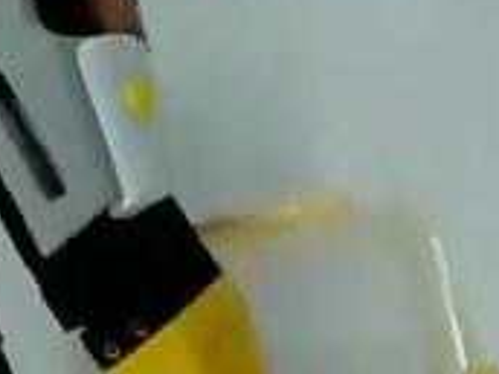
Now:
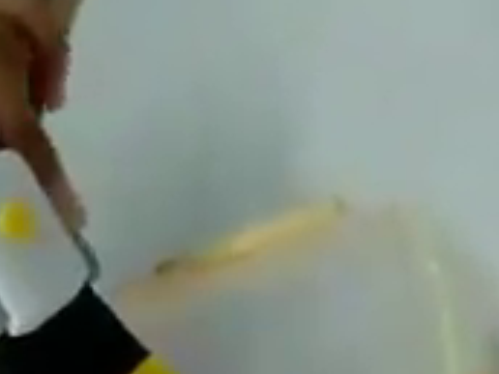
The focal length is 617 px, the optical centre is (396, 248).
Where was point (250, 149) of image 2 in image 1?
[244, 134]
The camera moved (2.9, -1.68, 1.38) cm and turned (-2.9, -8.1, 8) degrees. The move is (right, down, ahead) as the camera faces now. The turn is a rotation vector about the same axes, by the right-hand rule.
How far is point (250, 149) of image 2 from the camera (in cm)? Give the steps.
Same point in image 1: (244, 134)
Lens distortion: too large to triangulate
Estimated depth: about 29.6 cm
